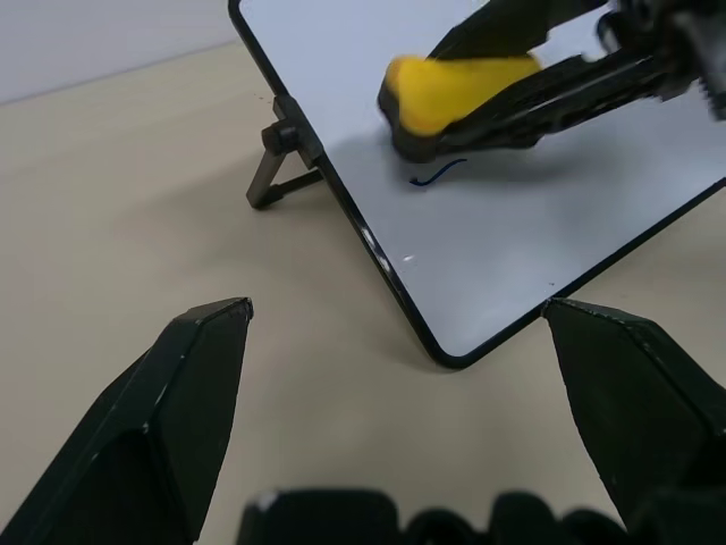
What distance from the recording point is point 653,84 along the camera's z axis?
0.148 meters

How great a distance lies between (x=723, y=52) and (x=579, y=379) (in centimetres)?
11.6

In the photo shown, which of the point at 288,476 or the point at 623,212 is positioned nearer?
the point at 288,476

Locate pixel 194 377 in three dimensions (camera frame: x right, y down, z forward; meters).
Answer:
(-0.027, 0.016, 0.070)

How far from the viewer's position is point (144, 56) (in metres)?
0.401

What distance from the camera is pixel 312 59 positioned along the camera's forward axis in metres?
0.205

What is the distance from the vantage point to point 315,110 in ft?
0.654

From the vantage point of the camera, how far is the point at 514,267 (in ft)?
0.667

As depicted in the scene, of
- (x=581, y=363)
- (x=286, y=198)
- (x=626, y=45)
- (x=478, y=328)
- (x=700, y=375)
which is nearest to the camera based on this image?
(x=700, y=375)

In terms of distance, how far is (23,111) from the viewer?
36.3 cm

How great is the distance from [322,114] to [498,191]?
3.51 inches

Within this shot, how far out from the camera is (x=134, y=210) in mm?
281

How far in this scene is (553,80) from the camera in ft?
0.477

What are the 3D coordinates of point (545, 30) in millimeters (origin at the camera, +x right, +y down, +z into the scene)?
(69, -93, 166)

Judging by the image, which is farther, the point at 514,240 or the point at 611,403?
the point at 514,240

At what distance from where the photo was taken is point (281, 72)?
0.655ft

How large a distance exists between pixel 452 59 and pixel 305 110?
0.067 m

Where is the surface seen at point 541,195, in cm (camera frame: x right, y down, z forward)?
(8.7, -3.9, 21.6)

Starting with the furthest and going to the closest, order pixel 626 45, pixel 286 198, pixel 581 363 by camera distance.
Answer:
pixel 286 198
pixel 626 45
pixel 581 363

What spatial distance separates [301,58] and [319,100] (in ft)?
0.075

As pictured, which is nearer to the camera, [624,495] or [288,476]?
[624,495]

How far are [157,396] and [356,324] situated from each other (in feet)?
0.495

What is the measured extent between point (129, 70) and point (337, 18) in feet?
0.938
